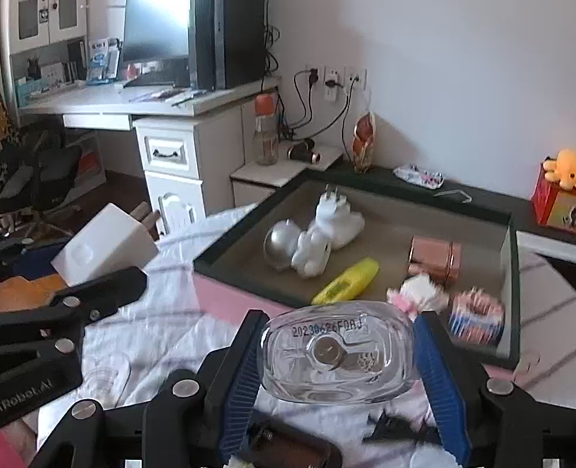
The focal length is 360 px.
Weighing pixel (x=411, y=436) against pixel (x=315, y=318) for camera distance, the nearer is pixel (x=315, y=318).
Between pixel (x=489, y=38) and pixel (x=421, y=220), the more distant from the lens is pixel (x=489, y=38).
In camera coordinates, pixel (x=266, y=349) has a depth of 10 cm.
